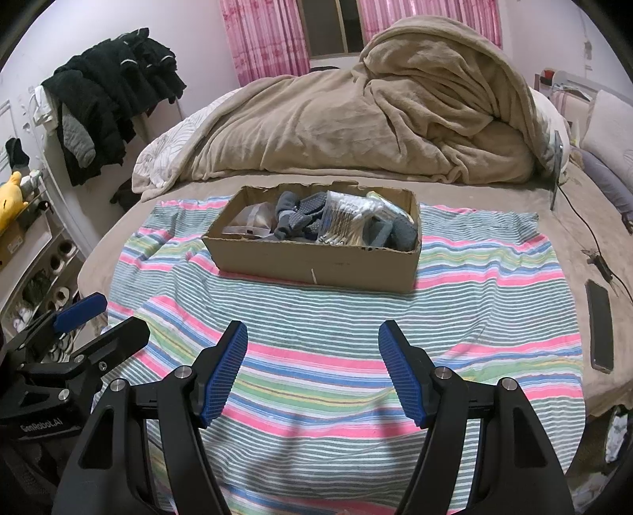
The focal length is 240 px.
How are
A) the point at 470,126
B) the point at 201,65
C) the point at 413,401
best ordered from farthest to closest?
the point at 201,65 > the point at 470,126 > the point at 413,401

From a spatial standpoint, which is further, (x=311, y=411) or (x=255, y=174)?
(x=255, y=174)

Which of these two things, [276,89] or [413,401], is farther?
[276,89]

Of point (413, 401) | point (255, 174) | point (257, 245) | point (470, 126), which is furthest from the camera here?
point (255, 174)

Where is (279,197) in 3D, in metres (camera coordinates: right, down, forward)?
(-0.050, -0.093, 0.354)

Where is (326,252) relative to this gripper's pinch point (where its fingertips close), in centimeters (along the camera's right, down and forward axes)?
(1.3, -4.3, 11.0)

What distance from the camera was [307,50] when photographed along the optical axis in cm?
201.6

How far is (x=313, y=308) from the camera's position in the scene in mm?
265

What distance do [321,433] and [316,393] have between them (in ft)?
0.154

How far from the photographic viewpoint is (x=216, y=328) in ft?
0.880

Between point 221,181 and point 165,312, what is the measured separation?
45.8cm

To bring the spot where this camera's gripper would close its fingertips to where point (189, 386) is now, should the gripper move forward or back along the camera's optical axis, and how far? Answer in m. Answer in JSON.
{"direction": "back", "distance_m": 0.060}

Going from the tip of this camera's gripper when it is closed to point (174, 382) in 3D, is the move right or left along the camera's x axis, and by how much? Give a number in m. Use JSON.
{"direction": "left", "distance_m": 0.050}

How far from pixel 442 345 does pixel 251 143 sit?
1.880 feet

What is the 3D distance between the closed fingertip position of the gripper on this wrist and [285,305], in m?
0.147

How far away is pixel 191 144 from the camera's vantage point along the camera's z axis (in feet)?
1.987

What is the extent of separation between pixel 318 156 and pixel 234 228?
0.301m

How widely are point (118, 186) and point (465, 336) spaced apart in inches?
83.47

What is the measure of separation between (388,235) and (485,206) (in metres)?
0.312

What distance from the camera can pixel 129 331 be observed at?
0.101 metres

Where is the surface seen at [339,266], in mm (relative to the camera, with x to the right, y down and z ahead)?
(27, 7, 251)

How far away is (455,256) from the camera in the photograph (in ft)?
0.922

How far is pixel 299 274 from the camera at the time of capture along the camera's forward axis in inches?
11.01

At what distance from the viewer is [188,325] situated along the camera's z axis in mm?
254

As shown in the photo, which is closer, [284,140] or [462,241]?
[462,241]

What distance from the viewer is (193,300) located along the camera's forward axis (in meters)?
0.282

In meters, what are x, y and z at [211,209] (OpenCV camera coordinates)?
(-0.201, -0.098, 0.445)
